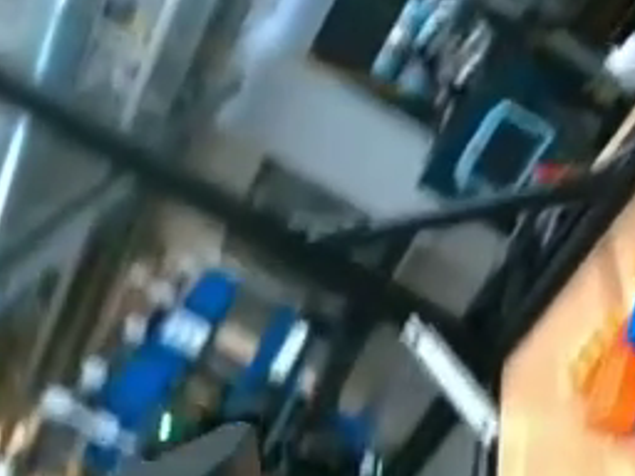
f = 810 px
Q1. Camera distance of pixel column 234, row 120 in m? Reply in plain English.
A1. Depth: 5.62 m.

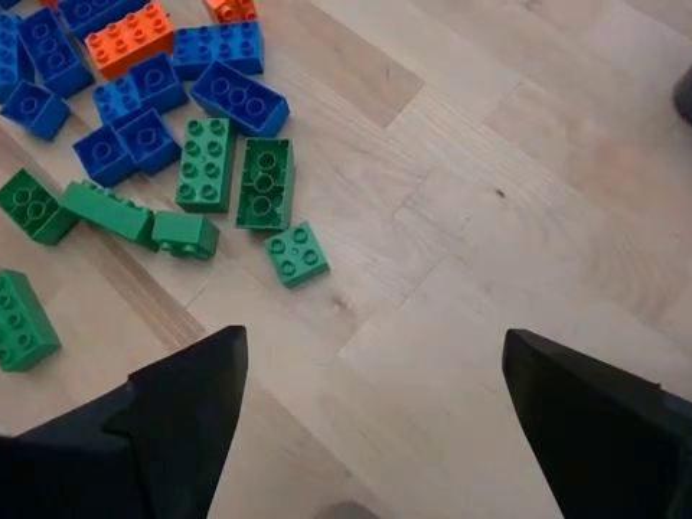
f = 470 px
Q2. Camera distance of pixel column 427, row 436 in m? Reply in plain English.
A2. Depth: 0.28 m.

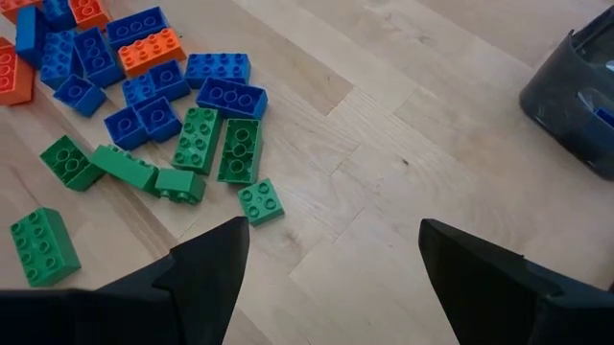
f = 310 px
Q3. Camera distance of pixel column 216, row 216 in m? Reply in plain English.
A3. Depth: 0.29 m.

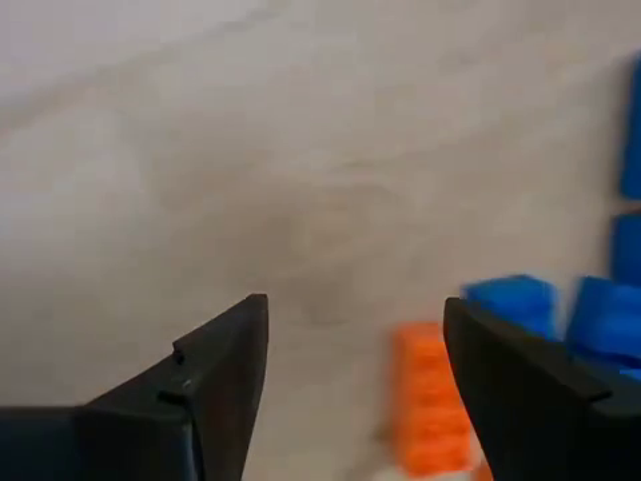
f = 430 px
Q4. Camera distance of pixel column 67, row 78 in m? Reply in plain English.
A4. Depth: 0.14 m.

